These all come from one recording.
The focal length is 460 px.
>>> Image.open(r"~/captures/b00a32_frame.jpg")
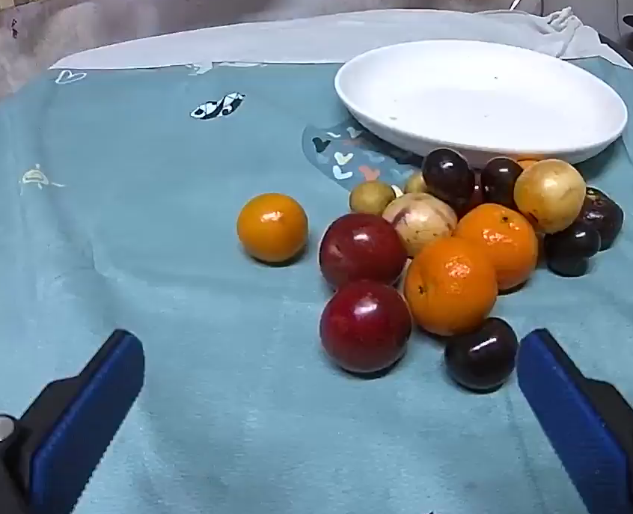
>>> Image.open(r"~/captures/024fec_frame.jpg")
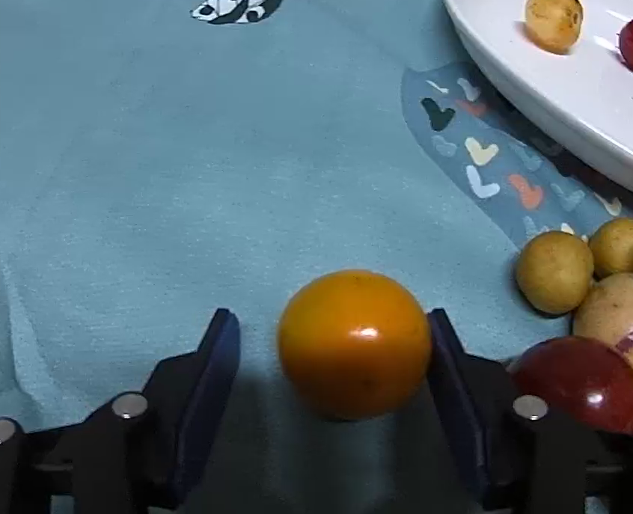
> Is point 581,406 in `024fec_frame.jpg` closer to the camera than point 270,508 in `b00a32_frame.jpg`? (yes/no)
Yes
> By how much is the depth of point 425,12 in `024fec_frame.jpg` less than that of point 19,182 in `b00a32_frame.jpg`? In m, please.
0.061 metres
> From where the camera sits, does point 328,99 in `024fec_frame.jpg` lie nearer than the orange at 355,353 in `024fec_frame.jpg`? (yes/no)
No
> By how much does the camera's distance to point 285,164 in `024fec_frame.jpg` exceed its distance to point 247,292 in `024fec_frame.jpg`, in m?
0.029 metres
